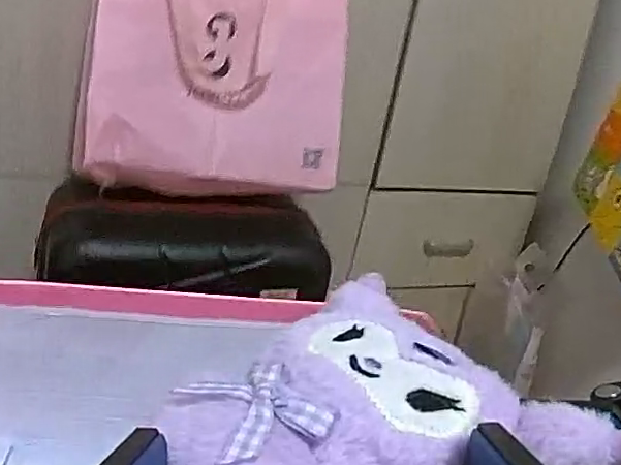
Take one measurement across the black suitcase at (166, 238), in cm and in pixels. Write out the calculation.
Real span ≈ 35.3 cm
Edges: (40, 228), (327, 252)
Span in the image = √((327 - 40)² + (252 - 228)²) = 288 px
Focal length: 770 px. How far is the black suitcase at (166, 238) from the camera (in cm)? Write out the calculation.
Distance = focal length × real span / span in the image = 770 × 35.3 / 288 = 94.4 cm
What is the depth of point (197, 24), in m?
0.889
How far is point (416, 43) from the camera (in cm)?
110.2
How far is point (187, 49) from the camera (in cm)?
88.7
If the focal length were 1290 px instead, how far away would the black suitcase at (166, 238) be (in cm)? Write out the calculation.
Distance = focal length × real span / span in the image = 1290 × 35.3 / 288 = 158.1 cm
